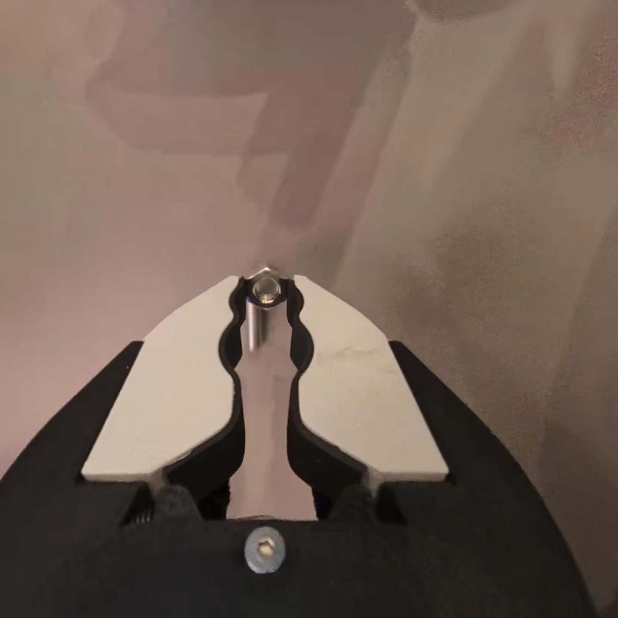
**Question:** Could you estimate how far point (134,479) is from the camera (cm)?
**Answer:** about 5.8 cm

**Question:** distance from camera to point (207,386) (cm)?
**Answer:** about 7.7 cm

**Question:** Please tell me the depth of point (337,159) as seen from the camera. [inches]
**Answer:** about 7.4 in

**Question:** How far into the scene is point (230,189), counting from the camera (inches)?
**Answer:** about 7.3 in

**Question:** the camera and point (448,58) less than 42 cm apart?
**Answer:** yes

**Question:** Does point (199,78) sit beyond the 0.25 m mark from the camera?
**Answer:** no

